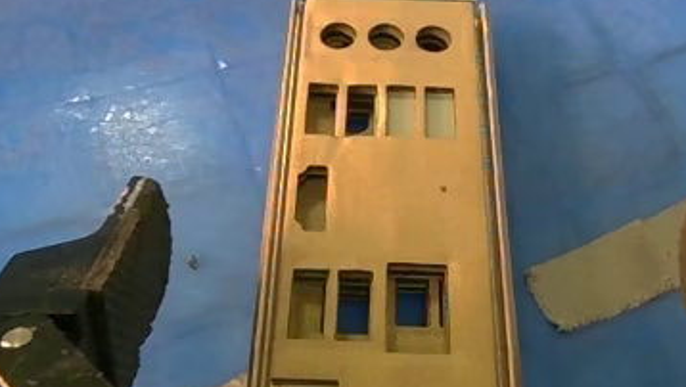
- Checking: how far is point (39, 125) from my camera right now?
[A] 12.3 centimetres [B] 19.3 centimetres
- B
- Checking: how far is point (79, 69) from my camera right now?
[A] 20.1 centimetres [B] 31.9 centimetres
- A
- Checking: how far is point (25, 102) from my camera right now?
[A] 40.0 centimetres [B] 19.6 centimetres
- B
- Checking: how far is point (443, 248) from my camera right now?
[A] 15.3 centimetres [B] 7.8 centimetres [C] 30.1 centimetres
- A
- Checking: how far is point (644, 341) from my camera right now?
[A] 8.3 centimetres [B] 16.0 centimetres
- B
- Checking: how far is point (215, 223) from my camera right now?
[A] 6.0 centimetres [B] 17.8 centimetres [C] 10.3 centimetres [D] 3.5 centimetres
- B
